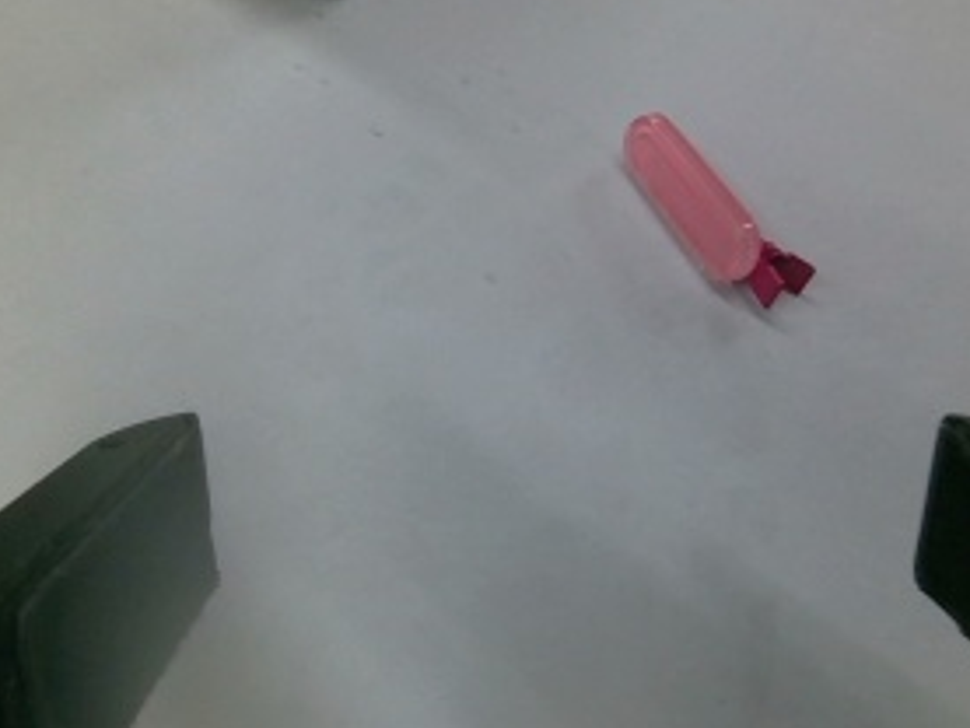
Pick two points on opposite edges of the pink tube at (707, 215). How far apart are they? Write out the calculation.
Real size ≈ 1.5 cm
Opposite edges: (681, 241), (734, 190)
Size in the image = √((734 − 681)² + (241 − 190)²) = 74 px
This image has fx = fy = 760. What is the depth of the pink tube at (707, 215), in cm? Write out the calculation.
Depth = focal length × real size ÷ size in the image = 760 × 1.5 ÷ 74 = 15.4 cm
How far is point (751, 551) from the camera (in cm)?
13.4
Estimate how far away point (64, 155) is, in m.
0.20
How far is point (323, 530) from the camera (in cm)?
14.4
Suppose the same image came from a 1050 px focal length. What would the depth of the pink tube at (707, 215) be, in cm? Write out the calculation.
Depth = focal length × real size ÷ size in the image = 1050 × 1.5 ÷ 74 = 21.3 cm
